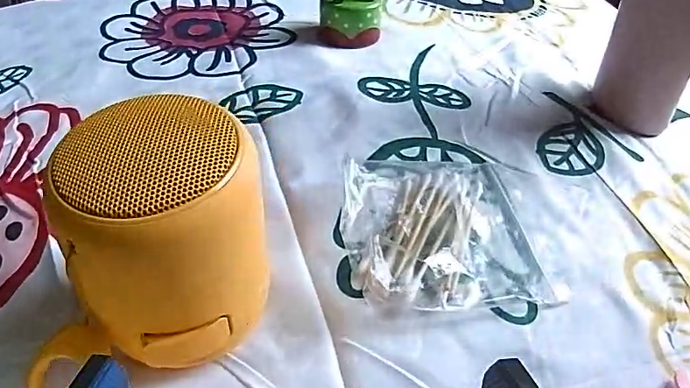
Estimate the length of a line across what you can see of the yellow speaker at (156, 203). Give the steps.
Physical size ≈ 9.3 cm
Opposite edges: (145, 366), (165, 94)
Size in pixels = √((165 - 145)² + (366 - 94)²) = 273 px
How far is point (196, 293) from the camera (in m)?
0.160
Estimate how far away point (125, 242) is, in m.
0.140
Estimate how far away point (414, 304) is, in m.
0.216
